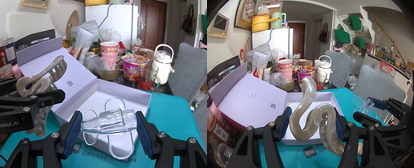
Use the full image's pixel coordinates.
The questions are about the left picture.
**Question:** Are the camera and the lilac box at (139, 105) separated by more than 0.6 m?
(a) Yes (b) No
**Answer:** b

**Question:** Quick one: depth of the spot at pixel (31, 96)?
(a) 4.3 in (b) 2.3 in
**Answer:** a

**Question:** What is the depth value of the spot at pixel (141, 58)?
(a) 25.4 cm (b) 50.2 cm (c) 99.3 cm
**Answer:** b

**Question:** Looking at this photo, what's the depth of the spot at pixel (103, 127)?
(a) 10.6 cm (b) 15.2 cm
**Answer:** a

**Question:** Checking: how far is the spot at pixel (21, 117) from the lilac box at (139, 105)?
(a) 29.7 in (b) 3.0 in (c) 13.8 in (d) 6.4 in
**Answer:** c

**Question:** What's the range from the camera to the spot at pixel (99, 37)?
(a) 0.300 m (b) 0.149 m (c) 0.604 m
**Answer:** c

